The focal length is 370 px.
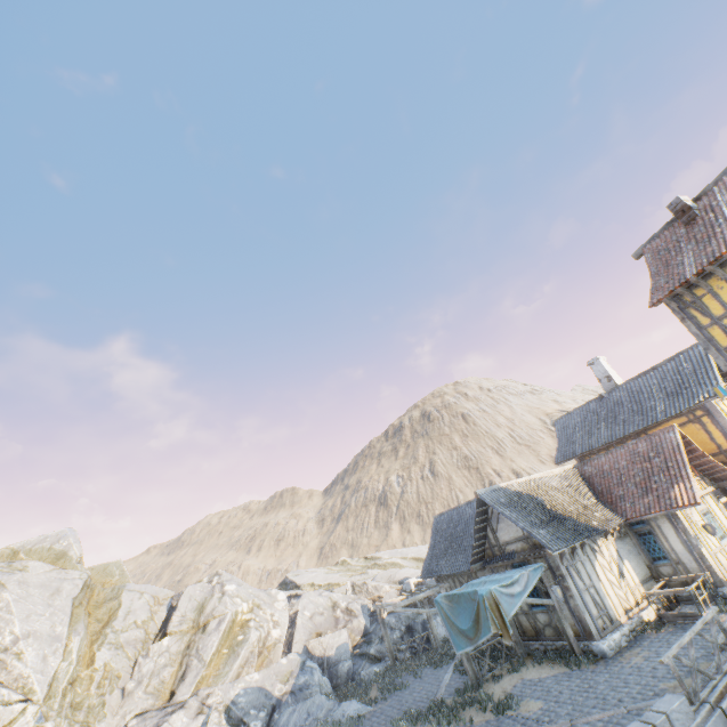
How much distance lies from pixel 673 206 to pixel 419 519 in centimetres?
7116

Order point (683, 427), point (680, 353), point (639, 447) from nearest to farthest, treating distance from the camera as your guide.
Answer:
point (639, 447), point (683, 427), point (680, 353)

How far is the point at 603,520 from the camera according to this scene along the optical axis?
16.0 metres

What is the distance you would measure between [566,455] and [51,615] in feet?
99.8

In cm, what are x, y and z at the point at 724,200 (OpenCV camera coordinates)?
(1213, -546, 1230)

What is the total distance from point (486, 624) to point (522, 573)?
7.73 ft

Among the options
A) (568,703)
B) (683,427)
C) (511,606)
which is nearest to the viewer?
(568,703)

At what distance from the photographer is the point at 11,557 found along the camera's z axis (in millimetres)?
21142

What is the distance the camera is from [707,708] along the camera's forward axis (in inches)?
325

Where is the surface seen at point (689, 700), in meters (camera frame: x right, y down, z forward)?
(7.53, 7.78, 8.39)

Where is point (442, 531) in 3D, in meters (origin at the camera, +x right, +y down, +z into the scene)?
(4.83, 10.30, 22.28)

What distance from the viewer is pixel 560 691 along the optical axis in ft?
37.4

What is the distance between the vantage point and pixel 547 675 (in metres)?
12.7

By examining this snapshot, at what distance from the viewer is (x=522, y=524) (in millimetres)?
15176

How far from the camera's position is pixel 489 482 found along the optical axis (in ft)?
242

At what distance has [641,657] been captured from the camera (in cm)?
1170

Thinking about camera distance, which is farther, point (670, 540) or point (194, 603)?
point (194, 603)

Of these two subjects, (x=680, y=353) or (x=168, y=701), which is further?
(x=680, y=353)

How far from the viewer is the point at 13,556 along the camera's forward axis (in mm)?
21205

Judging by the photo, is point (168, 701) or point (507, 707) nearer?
point (507, 707)

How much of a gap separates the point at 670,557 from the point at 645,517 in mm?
1690

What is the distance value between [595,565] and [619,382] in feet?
44.6

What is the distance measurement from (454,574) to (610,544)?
779 cm
